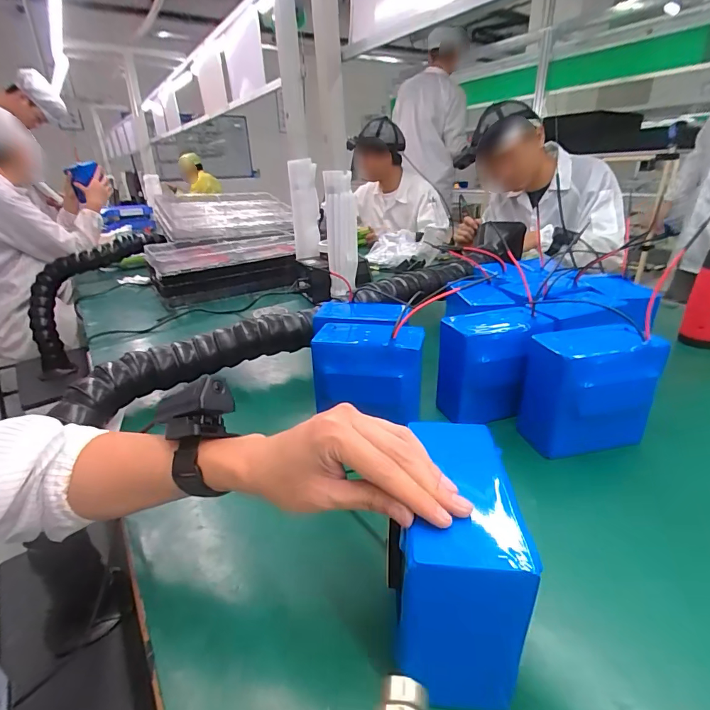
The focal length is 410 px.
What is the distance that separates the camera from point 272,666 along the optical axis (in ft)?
1.038

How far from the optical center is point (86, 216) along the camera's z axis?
1.650 meters

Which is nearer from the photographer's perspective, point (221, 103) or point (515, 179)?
point (515, 179)

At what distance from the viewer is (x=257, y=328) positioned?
71.4 cm

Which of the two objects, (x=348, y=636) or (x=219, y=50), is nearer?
(x=348, y=636)

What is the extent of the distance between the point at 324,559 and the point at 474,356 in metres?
0.302

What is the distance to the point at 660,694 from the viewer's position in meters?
0.447

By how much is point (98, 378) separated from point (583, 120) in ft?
8.925

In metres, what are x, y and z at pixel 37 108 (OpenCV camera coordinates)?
(-1.466, -1.139, 1.886)

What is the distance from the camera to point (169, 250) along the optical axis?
126.4 centimetres

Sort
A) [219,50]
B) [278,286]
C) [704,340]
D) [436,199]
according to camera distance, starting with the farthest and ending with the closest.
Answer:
[436,199] → [219,50] → [278,286] → [704,340]

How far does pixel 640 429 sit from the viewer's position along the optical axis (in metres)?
0.516

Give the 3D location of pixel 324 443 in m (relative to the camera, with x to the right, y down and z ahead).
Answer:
(-0.020, 0.057, 0.265)

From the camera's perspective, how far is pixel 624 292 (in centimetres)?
68.7

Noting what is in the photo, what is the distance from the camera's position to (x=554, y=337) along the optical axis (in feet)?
1.706

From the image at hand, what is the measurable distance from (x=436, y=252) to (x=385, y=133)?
0.574 meters

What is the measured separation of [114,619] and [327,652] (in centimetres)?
48.5

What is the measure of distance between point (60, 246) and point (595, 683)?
1.917 metres

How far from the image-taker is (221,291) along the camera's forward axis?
1.149 metres

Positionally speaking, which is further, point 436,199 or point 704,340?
point 436,199

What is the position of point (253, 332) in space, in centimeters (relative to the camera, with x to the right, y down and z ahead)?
(-17.6, -3.9, 71.3)

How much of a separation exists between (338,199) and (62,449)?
0.782 m

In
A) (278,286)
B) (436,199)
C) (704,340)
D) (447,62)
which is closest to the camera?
(704,340)
